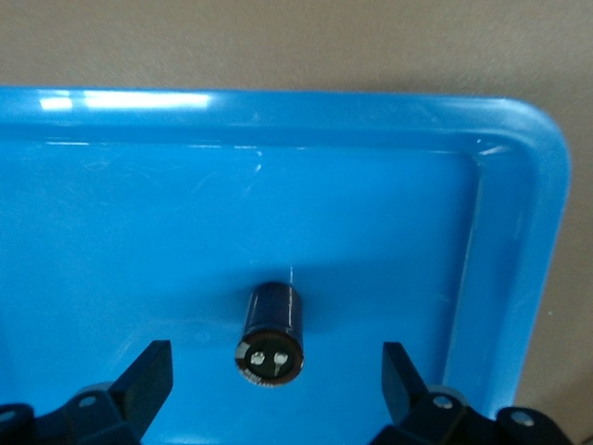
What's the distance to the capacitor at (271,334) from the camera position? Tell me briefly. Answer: Somewhere near 0.148 m.
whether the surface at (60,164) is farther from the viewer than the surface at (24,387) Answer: No.
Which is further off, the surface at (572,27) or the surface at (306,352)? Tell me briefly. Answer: The surface at (306,352) lies farther out.
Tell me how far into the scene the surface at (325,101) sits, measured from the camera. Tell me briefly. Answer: 0.143 m, roughly.
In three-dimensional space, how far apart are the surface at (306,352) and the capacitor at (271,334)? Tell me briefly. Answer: Looks like 0.066 m.
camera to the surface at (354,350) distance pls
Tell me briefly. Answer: Estimated at 0.206 m.
